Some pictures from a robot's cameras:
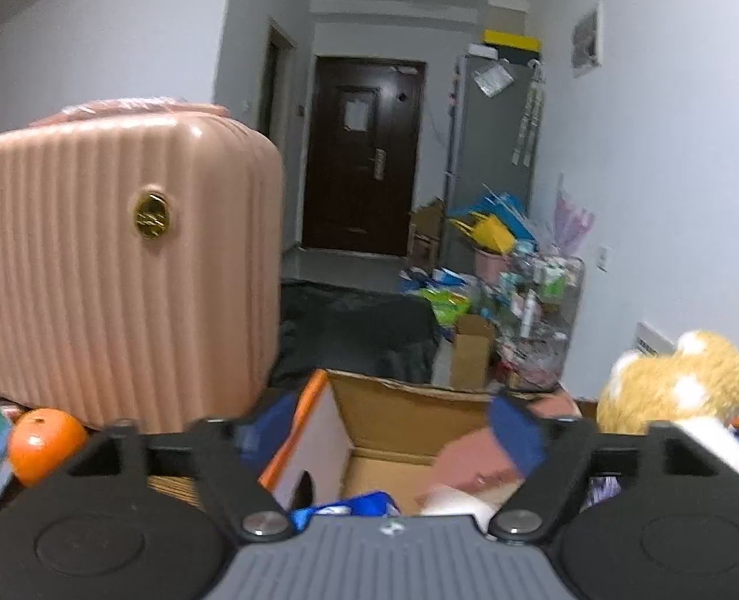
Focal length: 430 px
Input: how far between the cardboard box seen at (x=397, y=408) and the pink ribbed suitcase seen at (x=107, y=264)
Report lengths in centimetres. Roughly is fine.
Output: Approximately 22 centimetres
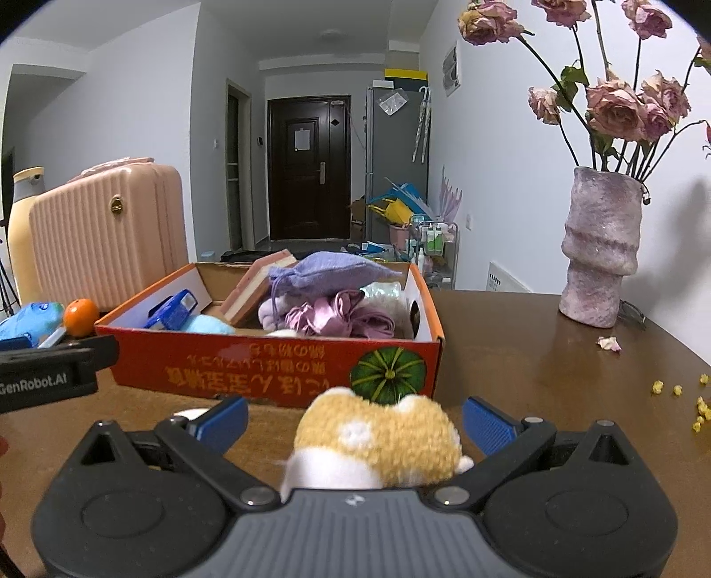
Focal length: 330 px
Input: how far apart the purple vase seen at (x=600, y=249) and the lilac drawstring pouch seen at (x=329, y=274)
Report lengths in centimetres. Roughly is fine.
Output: Approximately 39 centimetres
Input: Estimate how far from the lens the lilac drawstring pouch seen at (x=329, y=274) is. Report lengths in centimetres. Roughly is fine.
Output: Approximately 29 centimetres
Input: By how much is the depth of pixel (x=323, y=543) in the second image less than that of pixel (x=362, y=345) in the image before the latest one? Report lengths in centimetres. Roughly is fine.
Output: 105 centimetres
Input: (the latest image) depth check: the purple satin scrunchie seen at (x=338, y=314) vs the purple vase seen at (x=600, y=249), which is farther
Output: The purple vase
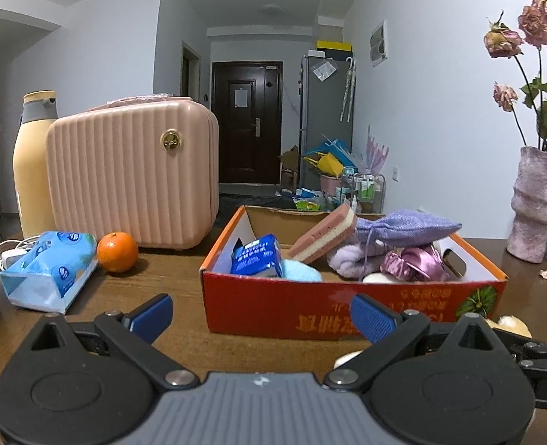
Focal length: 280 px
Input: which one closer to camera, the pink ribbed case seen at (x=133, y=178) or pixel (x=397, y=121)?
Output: The pink ribbed case seen at (x=133, y=178)
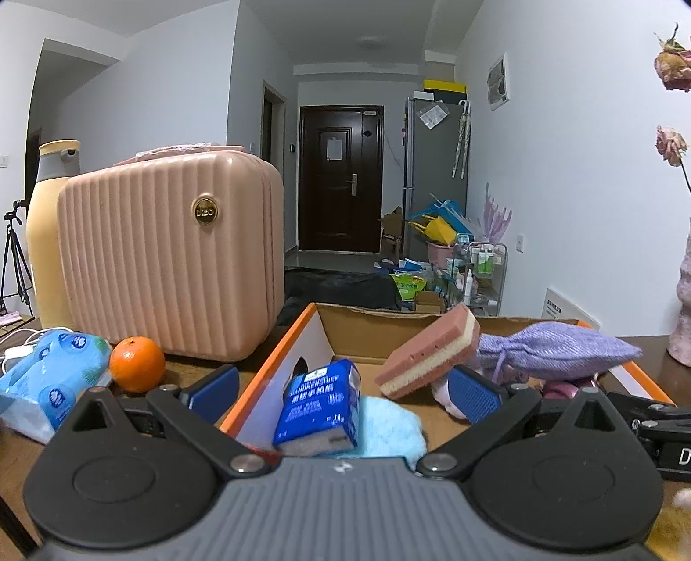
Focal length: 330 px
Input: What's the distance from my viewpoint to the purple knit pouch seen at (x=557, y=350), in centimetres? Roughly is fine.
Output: Approximately 20 centimetres
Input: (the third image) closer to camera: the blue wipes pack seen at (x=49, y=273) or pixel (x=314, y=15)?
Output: The blue wipes pack seen at (x=49, y=273)
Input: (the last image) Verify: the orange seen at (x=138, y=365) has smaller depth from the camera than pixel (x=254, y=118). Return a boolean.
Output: True
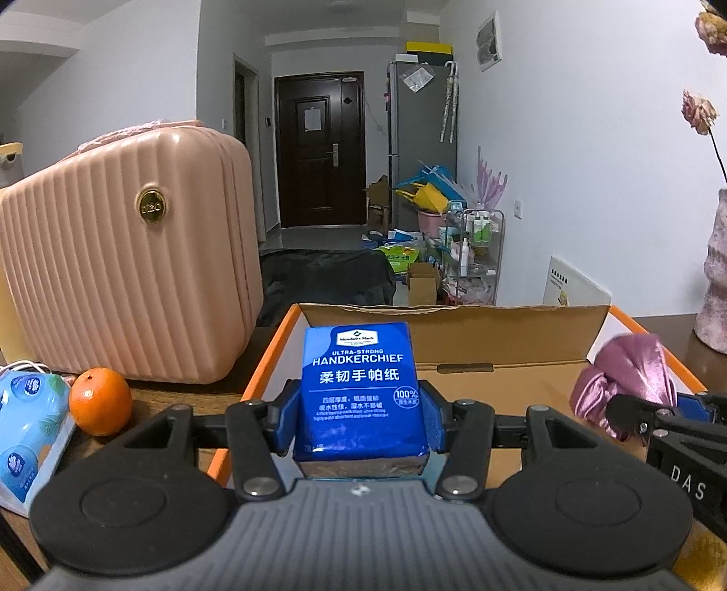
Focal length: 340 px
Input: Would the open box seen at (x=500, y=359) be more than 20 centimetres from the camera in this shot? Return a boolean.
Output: True
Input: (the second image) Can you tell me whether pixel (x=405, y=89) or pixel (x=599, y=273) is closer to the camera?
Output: Pixel (x=599, y=273)
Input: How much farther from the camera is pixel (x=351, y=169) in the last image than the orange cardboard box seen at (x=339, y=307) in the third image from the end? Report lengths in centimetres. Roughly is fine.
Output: 401 centimetres
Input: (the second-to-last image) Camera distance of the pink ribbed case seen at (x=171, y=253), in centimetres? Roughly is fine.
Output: Approximately 31 centimetres
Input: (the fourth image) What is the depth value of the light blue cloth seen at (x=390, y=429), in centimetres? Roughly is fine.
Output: Approximately 22 centimetres
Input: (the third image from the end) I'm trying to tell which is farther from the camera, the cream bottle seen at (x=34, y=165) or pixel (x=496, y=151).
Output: Pixel (x=496, y=151)
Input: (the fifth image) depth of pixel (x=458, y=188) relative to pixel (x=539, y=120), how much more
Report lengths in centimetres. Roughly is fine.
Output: Approximately 81 centimetres
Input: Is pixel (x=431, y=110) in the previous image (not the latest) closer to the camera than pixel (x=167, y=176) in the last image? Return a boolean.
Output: False
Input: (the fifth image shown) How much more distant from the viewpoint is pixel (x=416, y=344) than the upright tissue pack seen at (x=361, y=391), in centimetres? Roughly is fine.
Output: Approximately 18 centimetres
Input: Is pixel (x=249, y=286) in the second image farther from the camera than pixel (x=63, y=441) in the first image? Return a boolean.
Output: True
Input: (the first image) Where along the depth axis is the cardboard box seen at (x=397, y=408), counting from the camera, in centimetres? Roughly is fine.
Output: Approximately 30 centimetres
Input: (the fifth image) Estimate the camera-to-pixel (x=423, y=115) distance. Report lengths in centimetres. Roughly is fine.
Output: Approximately 243 centimetres
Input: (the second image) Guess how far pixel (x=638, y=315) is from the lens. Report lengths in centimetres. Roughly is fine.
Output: Approximately 42 centimetres
